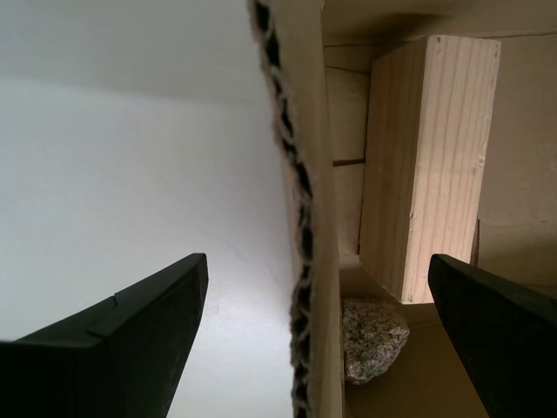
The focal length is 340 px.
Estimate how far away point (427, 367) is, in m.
0.208
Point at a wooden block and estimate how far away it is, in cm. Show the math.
Pixel: (433, 84)
Edge pixels: (409, 302), (438, 35)
Span in the image = √((438 − 409)² + (302 − 35)²) = 269 px
True span ≈ 12.2 cm
Depth = focal length × true span / span in the image = 340 × 12.2 / 269 = 15.4 cm
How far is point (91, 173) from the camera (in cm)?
19.9
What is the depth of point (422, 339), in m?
0.234
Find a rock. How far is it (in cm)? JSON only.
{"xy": [376, 331], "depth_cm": 19.6}
